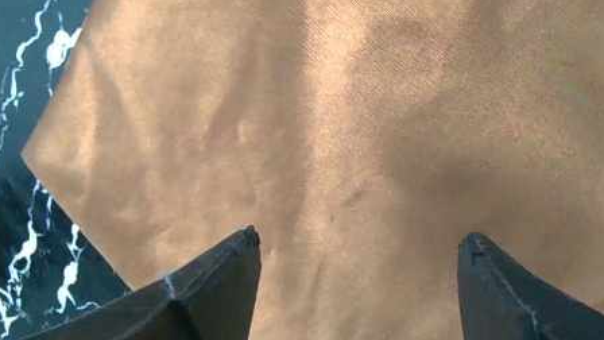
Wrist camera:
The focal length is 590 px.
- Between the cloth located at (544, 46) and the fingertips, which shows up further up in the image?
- The cloth located at (544, 46) is further up in the image.
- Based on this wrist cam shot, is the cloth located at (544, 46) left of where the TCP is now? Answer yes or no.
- No.
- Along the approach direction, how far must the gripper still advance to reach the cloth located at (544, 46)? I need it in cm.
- About 5.2 cm, forward only.
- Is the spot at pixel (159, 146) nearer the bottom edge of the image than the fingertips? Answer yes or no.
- No.
